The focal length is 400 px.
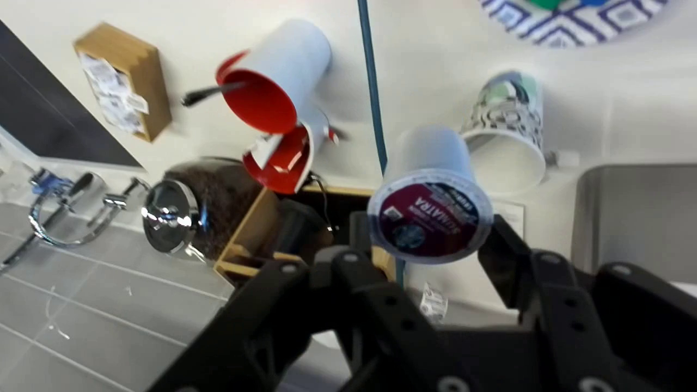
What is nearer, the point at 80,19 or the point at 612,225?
the point at 612,225

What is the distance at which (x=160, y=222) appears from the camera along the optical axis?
0.700 meters

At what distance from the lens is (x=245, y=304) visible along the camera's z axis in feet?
0.333

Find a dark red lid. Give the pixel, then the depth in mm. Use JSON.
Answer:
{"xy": [430, 217], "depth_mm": 149}

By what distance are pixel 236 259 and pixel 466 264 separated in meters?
0.401

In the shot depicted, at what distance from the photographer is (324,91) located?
1.750 feet

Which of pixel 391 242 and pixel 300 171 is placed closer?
pixel 391 242

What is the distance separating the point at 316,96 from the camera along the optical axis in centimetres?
54.9

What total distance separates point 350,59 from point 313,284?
40.6cm

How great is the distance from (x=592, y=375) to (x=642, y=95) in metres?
0.410

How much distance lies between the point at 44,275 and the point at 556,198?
1.264 metres

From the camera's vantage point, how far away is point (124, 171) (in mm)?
1038

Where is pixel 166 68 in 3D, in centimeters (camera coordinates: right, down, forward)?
(-28.7, -20.0, 62.1)

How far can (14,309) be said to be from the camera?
1049 mm

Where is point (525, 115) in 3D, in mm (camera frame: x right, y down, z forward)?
(156, -74, 358)

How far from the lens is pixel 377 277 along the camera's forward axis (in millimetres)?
114

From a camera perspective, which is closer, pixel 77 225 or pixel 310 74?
pixel 310 74

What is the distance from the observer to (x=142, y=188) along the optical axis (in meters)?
1.057
